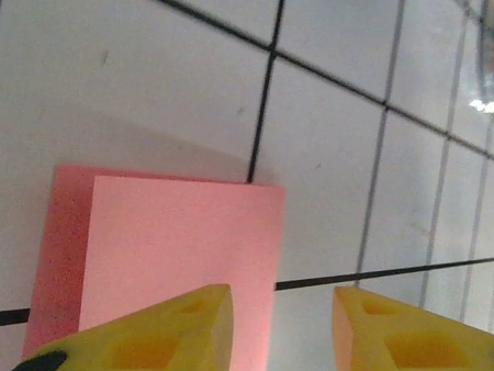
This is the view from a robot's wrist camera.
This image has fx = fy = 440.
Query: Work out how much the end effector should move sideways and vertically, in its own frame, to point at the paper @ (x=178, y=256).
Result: 33 mm to the left, 22 mm down
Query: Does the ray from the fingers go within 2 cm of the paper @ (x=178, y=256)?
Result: nope
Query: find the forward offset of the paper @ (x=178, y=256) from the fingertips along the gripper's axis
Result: 43 mm
